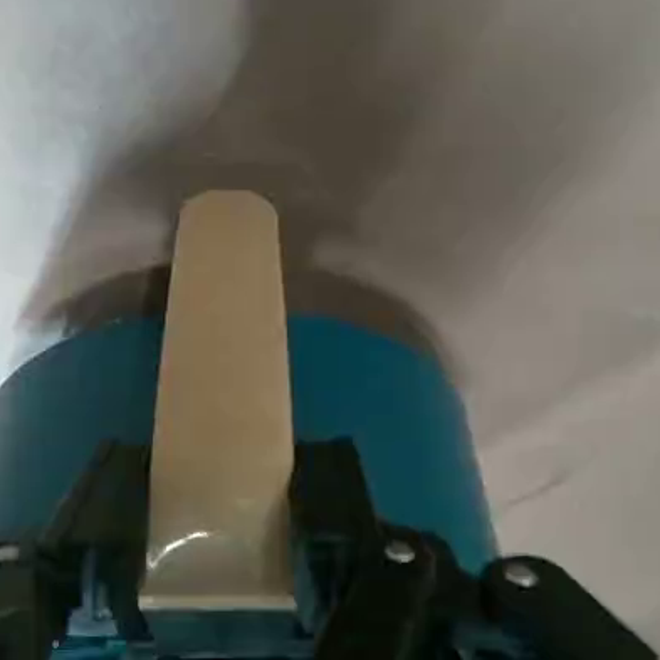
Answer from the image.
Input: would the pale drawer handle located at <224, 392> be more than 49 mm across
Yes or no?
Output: no
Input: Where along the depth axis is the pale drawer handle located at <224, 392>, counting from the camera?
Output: approximately 13.9 cm
